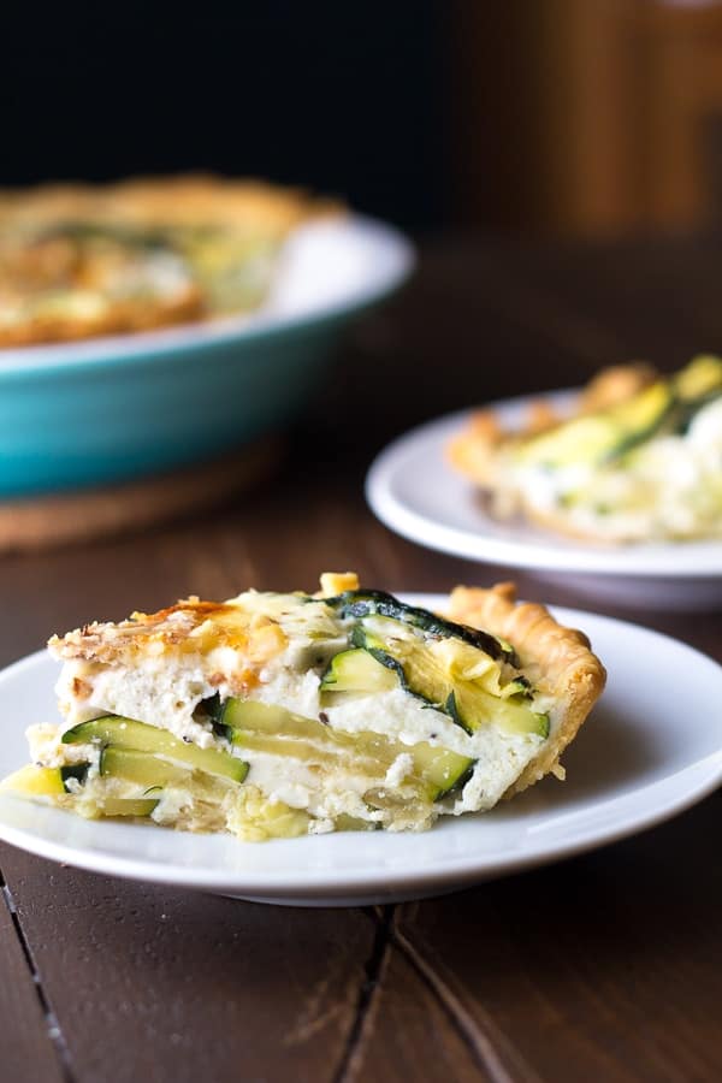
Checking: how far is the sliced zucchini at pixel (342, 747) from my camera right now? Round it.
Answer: 18 inches.
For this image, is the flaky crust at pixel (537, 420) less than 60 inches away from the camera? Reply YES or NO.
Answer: YES.
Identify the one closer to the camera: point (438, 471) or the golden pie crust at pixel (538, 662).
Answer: The golden pie crust at pixel (538, 662).
